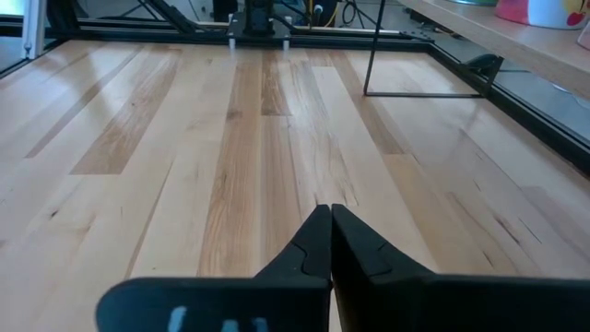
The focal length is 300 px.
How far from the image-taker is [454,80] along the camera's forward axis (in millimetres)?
526

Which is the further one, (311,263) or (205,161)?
(205,161)

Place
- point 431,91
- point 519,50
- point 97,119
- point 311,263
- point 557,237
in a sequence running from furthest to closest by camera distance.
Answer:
point 431,91, point 97,119, point 557,237, point 519,50, point 311,263

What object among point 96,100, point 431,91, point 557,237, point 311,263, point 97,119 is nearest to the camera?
point 311,263

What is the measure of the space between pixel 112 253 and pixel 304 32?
577 mm

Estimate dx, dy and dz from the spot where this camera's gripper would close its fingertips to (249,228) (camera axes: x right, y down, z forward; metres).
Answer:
(-0.050, 0.031, 0.130)

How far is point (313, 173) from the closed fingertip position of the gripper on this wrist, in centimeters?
19.0

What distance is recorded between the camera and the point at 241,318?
0.115 feet

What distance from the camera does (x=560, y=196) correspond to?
0.30 metres

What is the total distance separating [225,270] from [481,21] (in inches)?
10.47

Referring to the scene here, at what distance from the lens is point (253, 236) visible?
233 mm

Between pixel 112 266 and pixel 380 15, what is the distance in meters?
0.41

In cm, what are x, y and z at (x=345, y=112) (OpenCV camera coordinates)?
(6.5, -7.6, 40.8)

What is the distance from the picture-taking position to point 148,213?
0.24m

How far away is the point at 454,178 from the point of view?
0.31 m

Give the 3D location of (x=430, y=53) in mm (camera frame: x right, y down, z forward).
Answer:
(287, -246, 640)

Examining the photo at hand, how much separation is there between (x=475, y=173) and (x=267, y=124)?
0.794 feet

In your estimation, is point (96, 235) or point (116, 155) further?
point (116, 155)

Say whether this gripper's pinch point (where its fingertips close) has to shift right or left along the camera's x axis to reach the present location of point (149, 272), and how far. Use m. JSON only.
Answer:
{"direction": "left", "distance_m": 0.113}

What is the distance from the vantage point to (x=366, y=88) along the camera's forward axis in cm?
45.3

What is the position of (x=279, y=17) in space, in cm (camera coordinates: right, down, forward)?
(-3.8, -30.4, 60.0)

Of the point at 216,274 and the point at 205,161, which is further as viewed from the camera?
the point at 205,161

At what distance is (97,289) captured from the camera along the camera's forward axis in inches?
7.52

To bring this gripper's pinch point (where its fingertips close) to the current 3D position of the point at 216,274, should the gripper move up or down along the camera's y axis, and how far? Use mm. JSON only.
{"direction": "down", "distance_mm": 56}

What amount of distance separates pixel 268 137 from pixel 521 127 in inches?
13.74

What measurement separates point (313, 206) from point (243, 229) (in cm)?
6.5

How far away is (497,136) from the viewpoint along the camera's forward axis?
0.38 m
